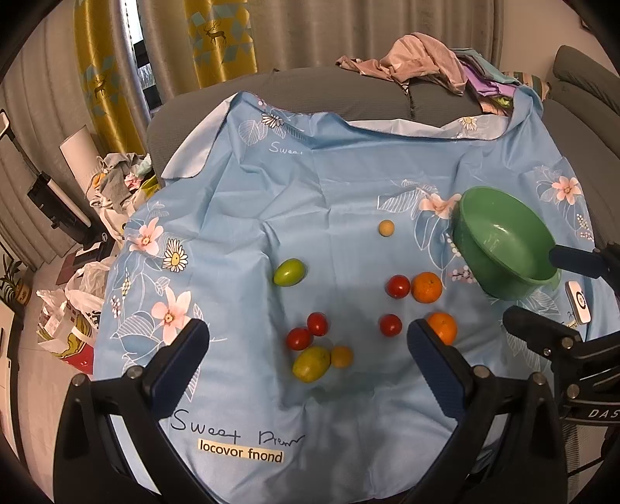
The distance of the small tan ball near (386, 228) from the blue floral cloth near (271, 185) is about 24.6 cm.
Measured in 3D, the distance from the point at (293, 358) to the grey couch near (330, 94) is 60.8 cm.
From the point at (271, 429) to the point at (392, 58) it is 86.6 cm.
